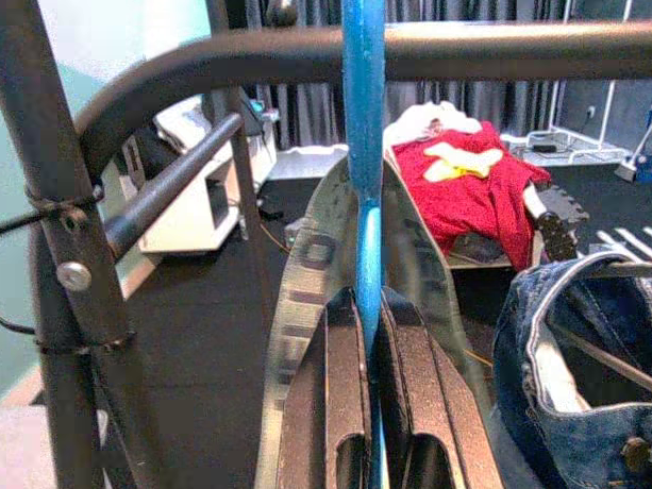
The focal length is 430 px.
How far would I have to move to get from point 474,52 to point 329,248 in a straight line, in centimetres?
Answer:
I get 7.8 cm.
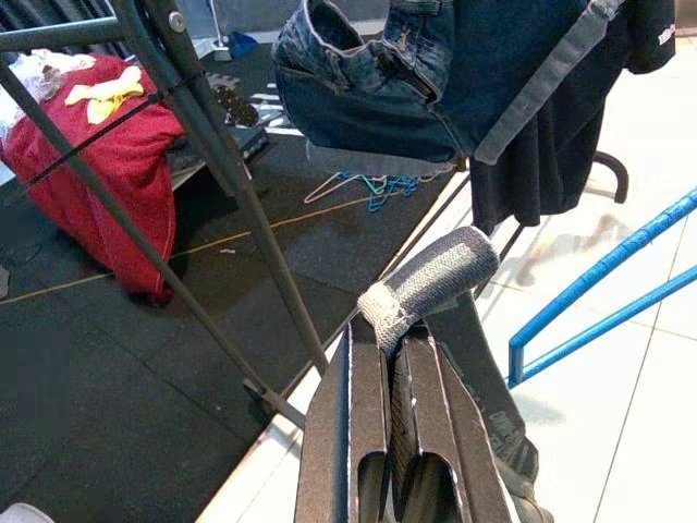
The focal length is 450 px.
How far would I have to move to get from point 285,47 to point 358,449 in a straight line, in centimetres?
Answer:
I get 49.8 cm.
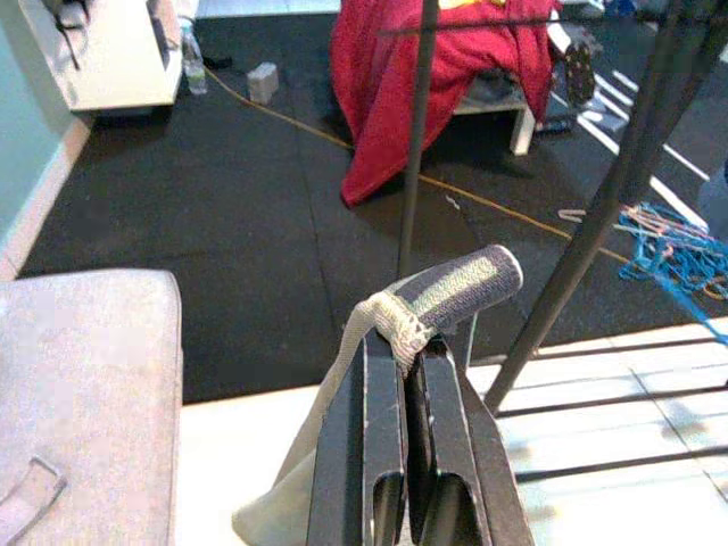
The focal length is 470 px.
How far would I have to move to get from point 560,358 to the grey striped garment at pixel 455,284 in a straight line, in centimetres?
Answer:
I get 101.5 cm.
